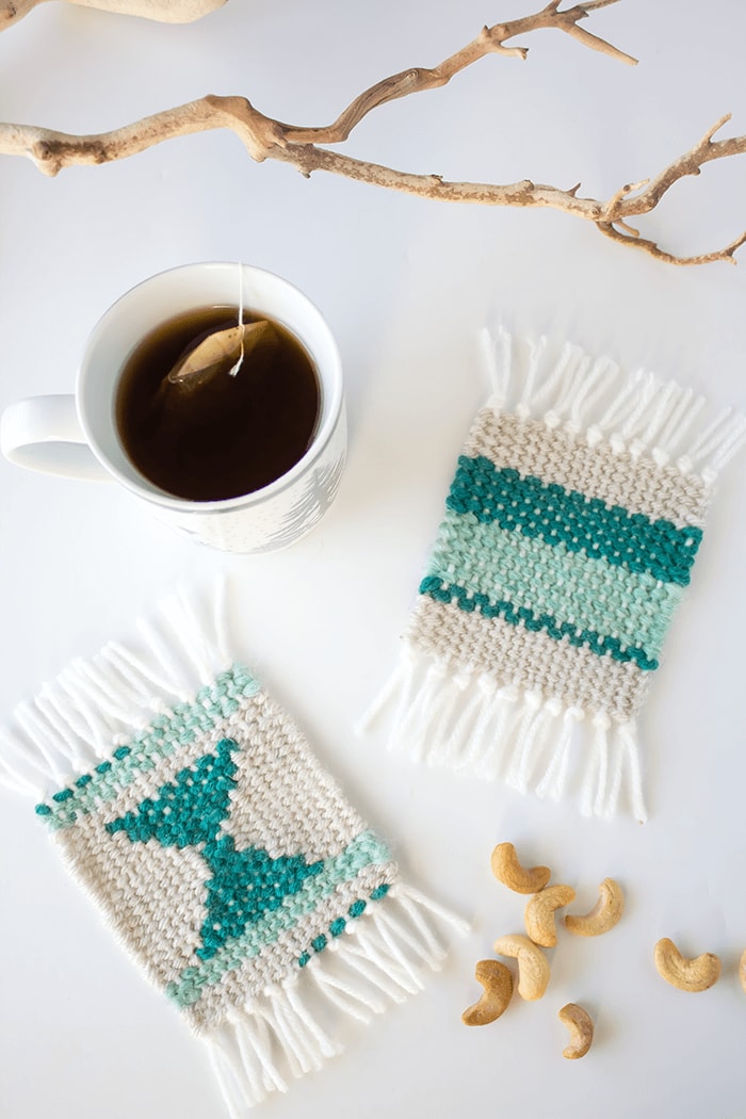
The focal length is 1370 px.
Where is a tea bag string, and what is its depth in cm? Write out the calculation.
Position in the image: (241, 321)
Edge pixels: (233, 376), (240, 261)
Span in pixels = sqrt((240 - 233)^2 + (376 - 261)^2) = 115 px
Physical span: about 3.9 cm
Distance = focal length * physical span / span in pixels = 1370 * 3.9 / 115 = 46.5 cm
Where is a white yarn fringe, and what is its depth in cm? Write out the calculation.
Position in the image: (509, 735)
Edge pixels: (379, 693), (641, 780)
Span in pixels = sqrt((641 - 379)^2 + (780 - 693)^2) = 276 px
Physical span: about 10.3 cm
Distance = focal length * physical span / span in pixels = 1370 * 10.3 / 276 = 51.1 cm
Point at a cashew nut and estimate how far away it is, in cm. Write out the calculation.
Position in the image: (525, 963)
Edge pixels: (509, 935), (541, 994)
Span in pixels = sqrt((541 - 509)^2 + (994 - 935)^2) = 67 px
Physical span: about 2.5 cm
Distance = focal length * physical span / span in pixels = 1370 * 2.5 / 67 = 51.1 cm
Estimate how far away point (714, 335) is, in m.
0.53
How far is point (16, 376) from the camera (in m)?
0.53
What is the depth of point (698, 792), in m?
0.51
